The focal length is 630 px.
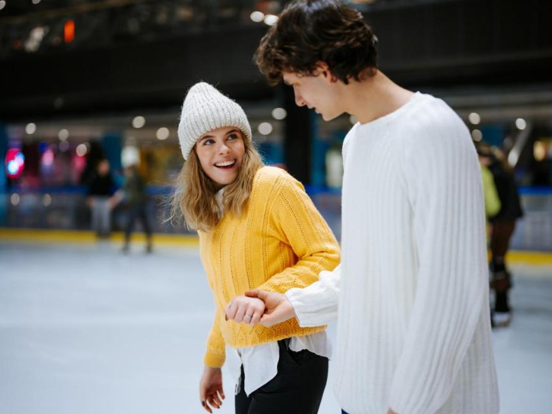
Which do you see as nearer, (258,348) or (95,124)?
(258,348)

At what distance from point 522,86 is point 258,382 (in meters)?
11.0

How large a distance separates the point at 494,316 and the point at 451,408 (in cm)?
457

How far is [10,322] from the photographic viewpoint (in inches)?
216

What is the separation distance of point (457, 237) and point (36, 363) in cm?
399

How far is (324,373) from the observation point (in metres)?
1.59

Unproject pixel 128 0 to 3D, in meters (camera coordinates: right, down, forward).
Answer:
(-3.31, -4.64, 14.04)

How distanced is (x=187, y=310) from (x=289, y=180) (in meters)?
4.56

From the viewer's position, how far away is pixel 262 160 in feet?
5.50

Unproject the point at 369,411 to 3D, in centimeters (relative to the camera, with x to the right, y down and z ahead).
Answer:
(15, 32, 98)

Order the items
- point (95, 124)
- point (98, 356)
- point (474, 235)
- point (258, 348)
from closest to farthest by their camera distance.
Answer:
point (474, 235), point (258, 348), point (98, 356), point (95, 124)

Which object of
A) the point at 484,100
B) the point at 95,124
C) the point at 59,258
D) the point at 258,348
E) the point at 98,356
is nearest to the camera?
the point at 258,348

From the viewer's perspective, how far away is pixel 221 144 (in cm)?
155

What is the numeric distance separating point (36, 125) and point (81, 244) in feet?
26.3

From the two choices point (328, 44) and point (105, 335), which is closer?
point (328, 44)

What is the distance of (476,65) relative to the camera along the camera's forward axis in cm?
1091

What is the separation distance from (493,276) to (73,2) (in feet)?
43.0

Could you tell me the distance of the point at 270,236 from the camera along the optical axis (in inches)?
59.0

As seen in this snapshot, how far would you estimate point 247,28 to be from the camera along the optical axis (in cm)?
1219

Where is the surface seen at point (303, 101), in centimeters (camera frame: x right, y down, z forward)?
(5, -18, 104)

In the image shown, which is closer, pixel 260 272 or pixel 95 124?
pixel 260 272

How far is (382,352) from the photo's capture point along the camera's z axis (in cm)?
95

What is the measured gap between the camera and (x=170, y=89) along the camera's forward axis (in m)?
13.7
